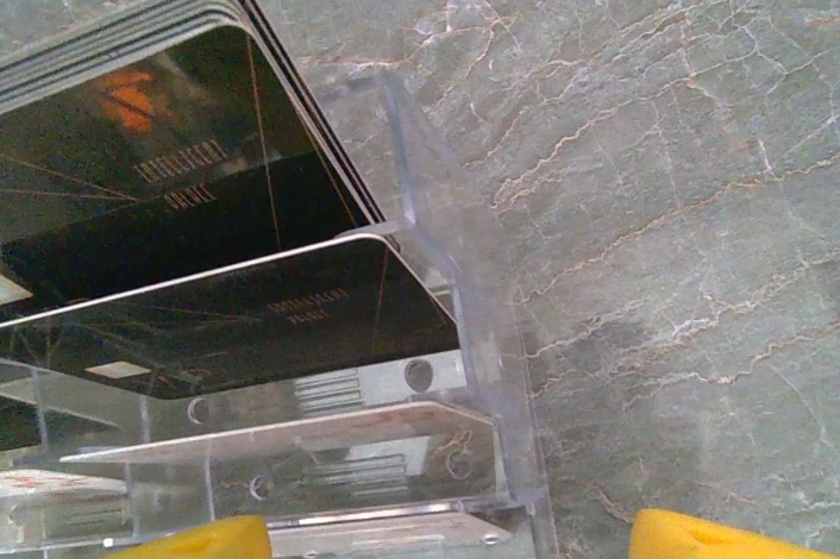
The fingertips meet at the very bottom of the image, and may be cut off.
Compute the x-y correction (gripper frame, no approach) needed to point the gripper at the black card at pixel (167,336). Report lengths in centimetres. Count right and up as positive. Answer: -5.7, 2.3
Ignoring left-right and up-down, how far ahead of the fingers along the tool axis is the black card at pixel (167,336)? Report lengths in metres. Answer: 0.031
